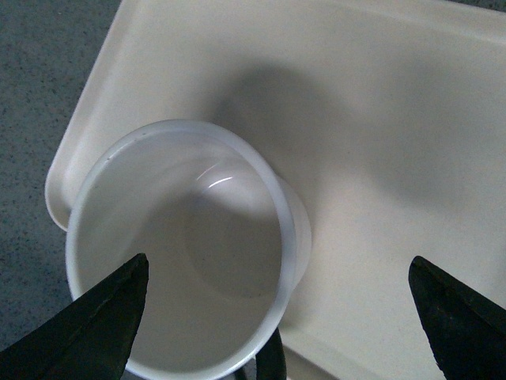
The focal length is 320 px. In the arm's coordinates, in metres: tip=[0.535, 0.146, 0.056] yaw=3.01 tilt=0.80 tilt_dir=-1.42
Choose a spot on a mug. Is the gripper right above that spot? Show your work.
Mug: at (182, 193)
Going straight down, the gripper lands at: (277, 264)
Error right in the image ~ -0.071 m
Error up in the image ~ 0.042 m
Image right, in the arm's axes = (cos(yaw), sin(yaw)) = (cos(3.01), sin(3.01)) = (-0.991, 0.131)
Image up, in the arm's axes = (-sin(yaw), cos(yaw)) = (-0.131, -0.991)
Move = error right * image right + error up * image up = -0.071 * (-0.991, 0.131) + 0.042 * (-0.131, -0.991) = (0.065, -0.051) m
Goal = tip + move = (0.535, 0.146) + (0.065, -0.051) = (0.600, 0.095) m
Length of the move = sqrt(0.065**2 + (-0.051)**2) = 0.083 m
Lined up (within 0.02 m)? 0.083 >= 0.02, so no
